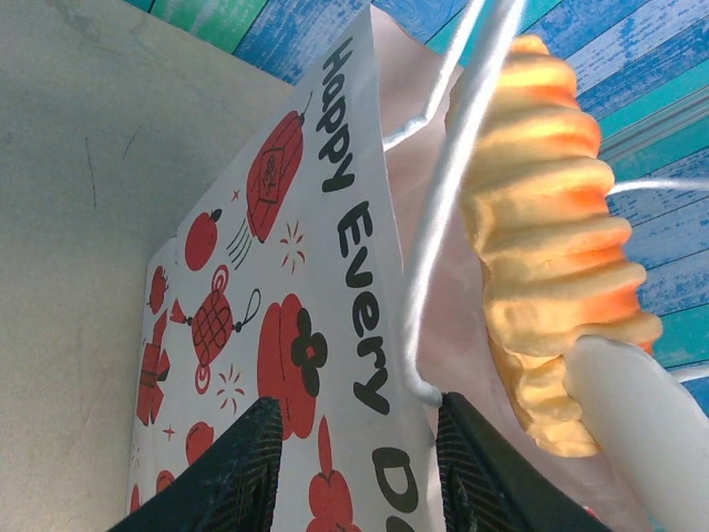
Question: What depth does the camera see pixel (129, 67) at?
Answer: around 0.391 meters

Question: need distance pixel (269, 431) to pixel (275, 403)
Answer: around 0.007 meters

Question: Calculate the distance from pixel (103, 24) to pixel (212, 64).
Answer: around 0.105 meters

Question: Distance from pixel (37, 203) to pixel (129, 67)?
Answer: around 0.167 meters

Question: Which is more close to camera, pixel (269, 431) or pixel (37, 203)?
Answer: pixel (269, 431)

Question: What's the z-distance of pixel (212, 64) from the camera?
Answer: around 0.463 meters

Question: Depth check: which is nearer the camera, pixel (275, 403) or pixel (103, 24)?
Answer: pixel (275, 403)

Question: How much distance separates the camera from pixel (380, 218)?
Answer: around 0.133 meters

